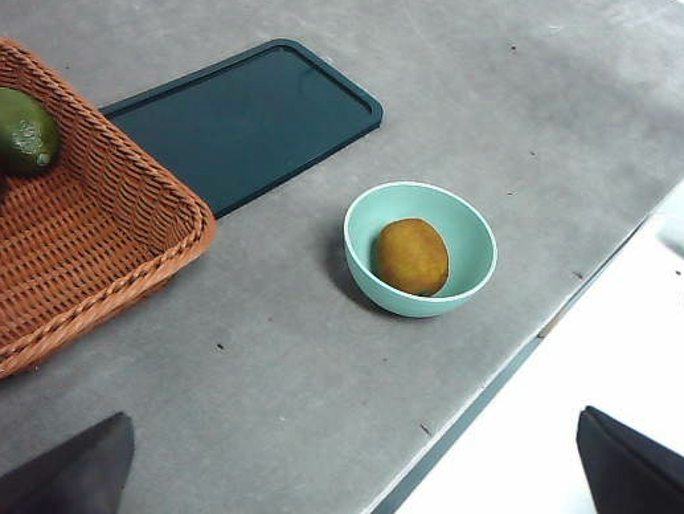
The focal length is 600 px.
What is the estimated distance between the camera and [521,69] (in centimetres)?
73.3

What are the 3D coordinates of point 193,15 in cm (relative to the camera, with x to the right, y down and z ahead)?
(-16.6, -27.0, 69.3)

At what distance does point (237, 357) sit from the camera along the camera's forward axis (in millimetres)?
430

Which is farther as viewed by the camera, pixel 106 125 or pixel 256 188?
pixel 256 188

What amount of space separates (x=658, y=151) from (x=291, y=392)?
1.668 ft

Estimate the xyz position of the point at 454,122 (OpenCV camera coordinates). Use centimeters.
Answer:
(12.1, -14.4, 64.7)

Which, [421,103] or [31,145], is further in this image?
[421,103]

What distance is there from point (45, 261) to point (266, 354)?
174 millimetres

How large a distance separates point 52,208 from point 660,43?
791mm

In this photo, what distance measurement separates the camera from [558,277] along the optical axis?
1.733 ft

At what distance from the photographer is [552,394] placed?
0.450 metres

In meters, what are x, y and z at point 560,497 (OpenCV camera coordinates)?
(0.148, 0.163, 0.399)

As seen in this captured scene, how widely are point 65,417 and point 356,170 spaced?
327mm

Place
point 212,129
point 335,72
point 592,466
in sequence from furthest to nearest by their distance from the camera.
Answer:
1. point 335,72
2. point 212,129
3. point 592,466

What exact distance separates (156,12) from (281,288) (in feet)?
1.293

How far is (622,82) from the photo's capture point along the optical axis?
749mm

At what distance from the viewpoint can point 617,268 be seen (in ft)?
1.780

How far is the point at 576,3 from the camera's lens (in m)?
0.861

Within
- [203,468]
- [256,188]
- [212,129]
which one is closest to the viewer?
[203,468]

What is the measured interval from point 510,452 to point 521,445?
0.44 inches

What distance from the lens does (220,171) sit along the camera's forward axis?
542 mm

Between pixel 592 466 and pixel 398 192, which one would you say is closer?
pixel 592 466

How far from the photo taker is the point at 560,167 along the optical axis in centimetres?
62.6
